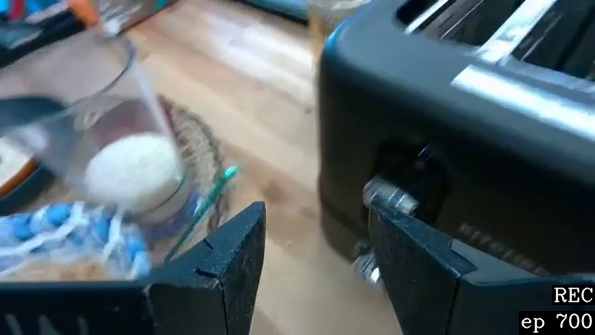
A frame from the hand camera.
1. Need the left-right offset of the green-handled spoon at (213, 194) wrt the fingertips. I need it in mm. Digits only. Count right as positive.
-87
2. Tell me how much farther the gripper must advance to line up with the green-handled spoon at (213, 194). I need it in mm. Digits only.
161
